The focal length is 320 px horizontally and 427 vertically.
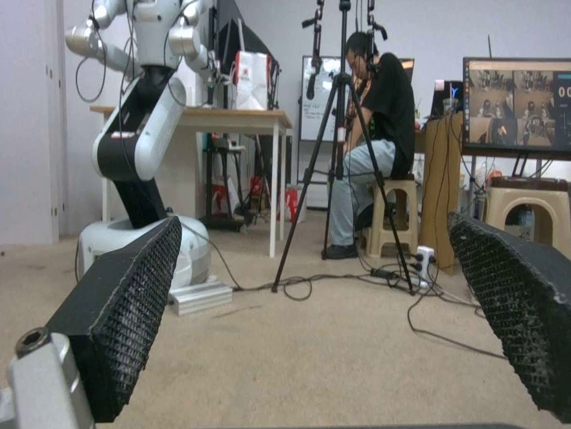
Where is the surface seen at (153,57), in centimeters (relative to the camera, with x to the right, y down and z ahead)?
(-61.1, -54.5, 145.4)

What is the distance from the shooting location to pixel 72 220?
2422 mm

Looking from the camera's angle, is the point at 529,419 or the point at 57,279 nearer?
the point at 529,419

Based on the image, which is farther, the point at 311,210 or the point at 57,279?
the point at 311,210

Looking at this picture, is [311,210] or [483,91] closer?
[483,91]

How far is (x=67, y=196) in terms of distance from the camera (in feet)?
7.735

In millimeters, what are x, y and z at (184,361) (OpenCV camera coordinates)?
(-305, 332, 949)

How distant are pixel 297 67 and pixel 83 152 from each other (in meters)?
2.489

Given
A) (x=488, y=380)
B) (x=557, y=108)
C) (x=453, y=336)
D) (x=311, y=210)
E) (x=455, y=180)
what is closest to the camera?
(x=488, y=380)

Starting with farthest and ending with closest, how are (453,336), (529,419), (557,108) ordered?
(557,108), (453,336), (529,419)

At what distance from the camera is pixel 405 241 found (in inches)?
85.79

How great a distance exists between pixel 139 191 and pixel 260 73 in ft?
3.043

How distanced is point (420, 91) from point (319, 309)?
10.632 feet

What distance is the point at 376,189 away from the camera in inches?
87.61

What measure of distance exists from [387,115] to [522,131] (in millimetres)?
737

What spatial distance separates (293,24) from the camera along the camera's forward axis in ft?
12.841

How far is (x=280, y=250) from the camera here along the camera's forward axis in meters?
2.132

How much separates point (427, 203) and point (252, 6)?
3.032 meters

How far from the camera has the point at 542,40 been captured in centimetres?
354.3

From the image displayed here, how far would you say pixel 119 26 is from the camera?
88.31 inches

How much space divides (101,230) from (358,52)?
1690mm

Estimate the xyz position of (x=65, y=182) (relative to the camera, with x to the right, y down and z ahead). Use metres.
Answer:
(-1.632, -0.177, 2.323)

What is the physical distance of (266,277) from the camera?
5.422 feet
